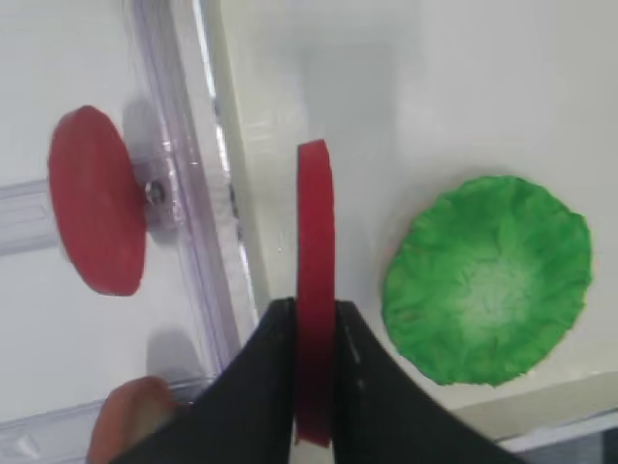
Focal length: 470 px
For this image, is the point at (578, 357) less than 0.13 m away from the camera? No.
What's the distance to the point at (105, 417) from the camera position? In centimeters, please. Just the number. 20.3
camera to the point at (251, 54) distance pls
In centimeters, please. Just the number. 23.6
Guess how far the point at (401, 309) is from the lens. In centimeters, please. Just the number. 25.3
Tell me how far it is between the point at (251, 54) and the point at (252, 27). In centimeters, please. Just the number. 1.3
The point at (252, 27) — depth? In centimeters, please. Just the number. 23.3
